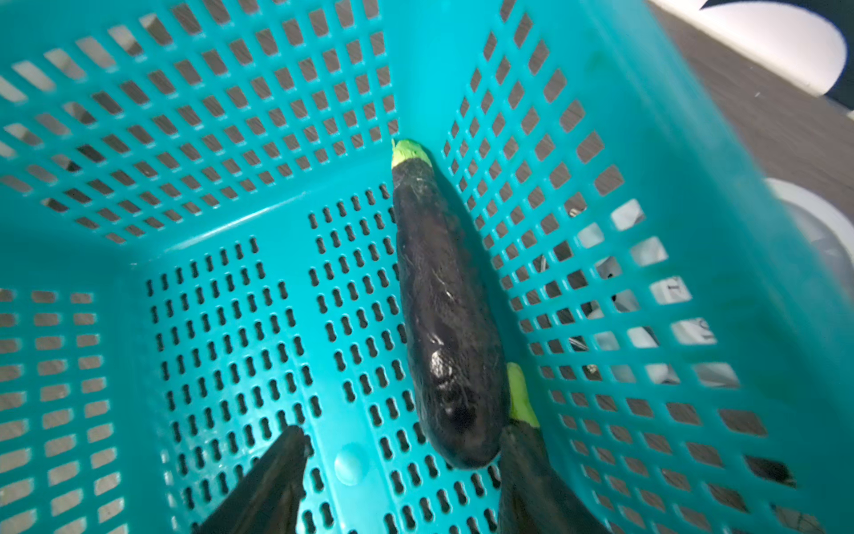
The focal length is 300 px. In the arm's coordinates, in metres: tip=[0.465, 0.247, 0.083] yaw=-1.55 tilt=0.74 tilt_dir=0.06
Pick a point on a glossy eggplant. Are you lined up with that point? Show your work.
Glossy eggplant: pixel (444, 314)
Going straight down, the gripper lands at: (415, 420)
Error right in the image ≈ 0.012 m
Error up in the image ≈ 0.041 m
Image right, in the arm's axes = (cos(yaw), sin(yaw)) = (cos(-1.55), sin(-1.55)) = (0.021, -1.000)
Image up, in the arm's axes = (-sin(yaw), cos(yaw)) = (1.000, 0.021)
Move = error right · image right + error up · image up = 0.012 · (0.021, -1.000) + 0.041 · (1.000, 0.021) = (0.041, -0.011) m
Target = tip + move = (0.465, 0.247) + (0.041, -0.011) = (0.506, 0.236) m
Length of the move = √(0.041² + (-0.011)²) = 0.042 m
Lined up (within 0.02 m)? 0.042 ≥ 0.02, so no
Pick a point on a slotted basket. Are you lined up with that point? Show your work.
Slotted basket: pixel (721, 258)
Going straight down, the gripper lands at: (415, 420)
Error right in the image ≈ 0.066 m
Error up in the image ≈ 0.044 m
Image right, in the arm's axes = (cos(yaw), sin(yaw)) = (cos(-1.55), sin(-1.55)) = (0.021, -1.000)
Image up, in the arm's axes = (-sin(yaw), cos(yaw)) = (1.000, 0.021)
Move = error right · image right + error up · image up = 0.066 · (0.021, -1.000) + 0.044 · (1.000, 0.021) = (0.045, -0.065) m
Target = tip + move = (0.465, 0.247) + (0.045, -0.065) = (0.510, 0.182) m
Length of the move = √(0.045² + (-0.065)²) = 0.079 m
Lined up (within 0.02 m)? 0.079 ≥ 0.02, so no
